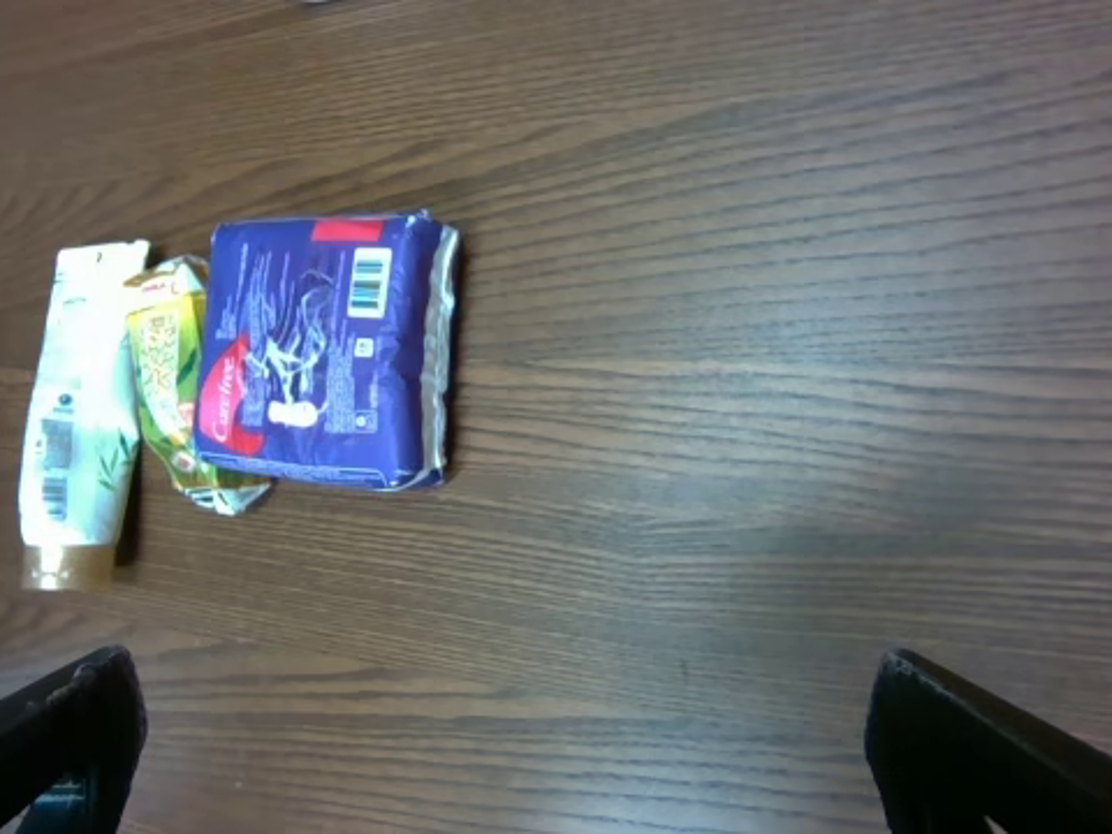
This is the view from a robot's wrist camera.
1. If I tell you to grab whichever is farther left in the image, which do you take, the tube or the purple packet near <327, 348>?
the tube
2. In Hebrew reading order, which of the tube or the purple packet near <327, 348> would be read last?
the tube
